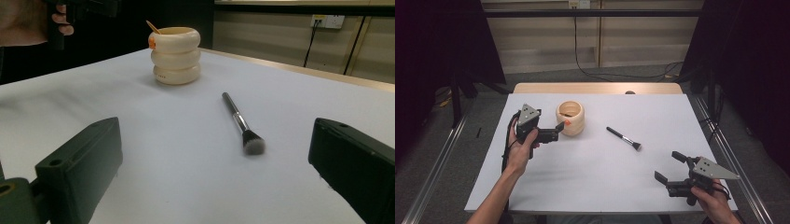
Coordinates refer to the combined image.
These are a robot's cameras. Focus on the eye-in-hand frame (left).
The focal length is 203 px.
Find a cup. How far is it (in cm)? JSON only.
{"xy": [175, 55], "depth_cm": 38.1}
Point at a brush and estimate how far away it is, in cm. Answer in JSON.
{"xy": [239, 122], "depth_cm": 27.6}
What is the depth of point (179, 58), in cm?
38.3
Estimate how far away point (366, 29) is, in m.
1.14
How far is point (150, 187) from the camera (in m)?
0.20
